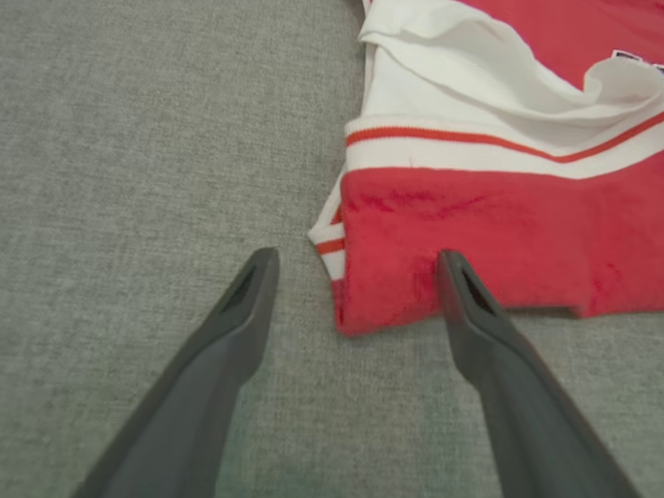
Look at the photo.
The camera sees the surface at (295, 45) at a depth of 16 cm.
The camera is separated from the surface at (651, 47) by 21 cm.
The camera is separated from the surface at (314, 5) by 18 cm.
